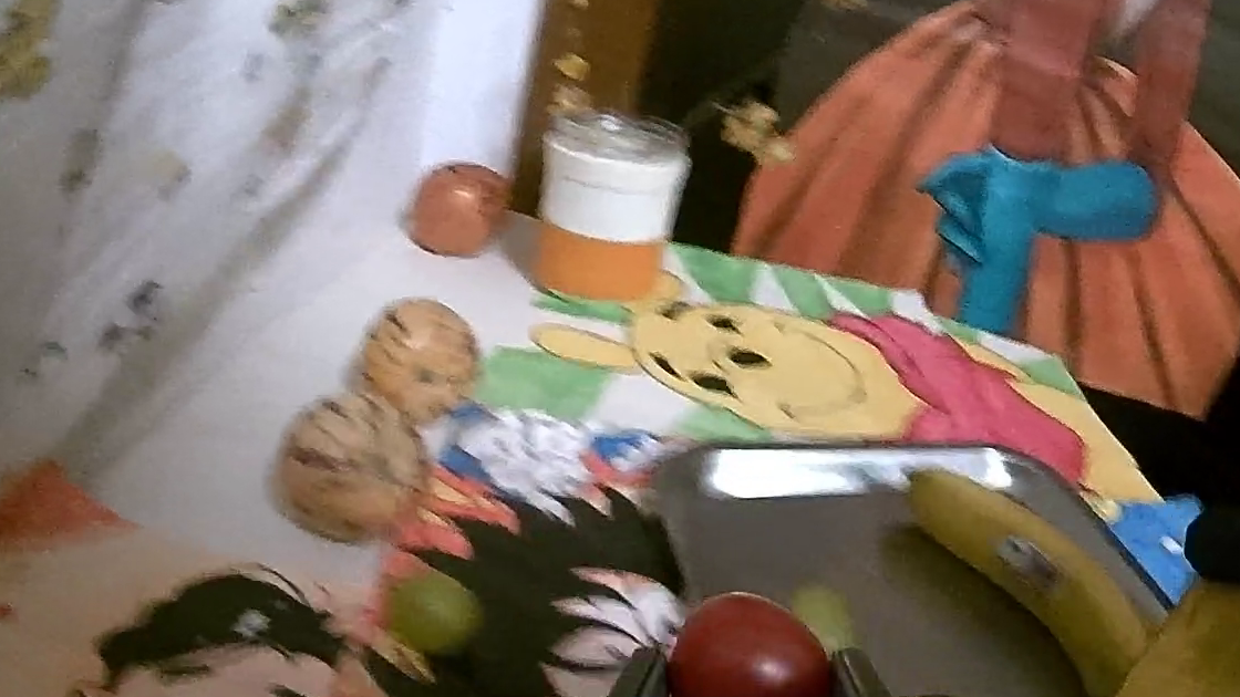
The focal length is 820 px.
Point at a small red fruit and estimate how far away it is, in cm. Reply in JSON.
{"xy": [751, 668], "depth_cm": 13.7}
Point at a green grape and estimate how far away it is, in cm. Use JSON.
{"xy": [435, 613], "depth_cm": 22.8}
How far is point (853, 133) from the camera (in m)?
0.731
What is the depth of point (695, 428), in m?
0.392
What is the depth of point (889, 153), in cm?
74.1
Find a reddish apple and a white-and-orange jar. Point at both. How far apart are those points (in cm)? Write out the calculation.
Reddish apple: at (457, 209), depth ~ 47.5 cm
White-and-orange jar: at (612, 220), depth ~ 45.3 cm
Gap across the image ~ 10.6 cm
Depth gap = 47.5 - 45.3 = 2.2 cm
Total distance = sqrt(gap across the image**2 + depth gap**2) = sqrt(10.6**2 + 2.2**2) = 10.8 cm
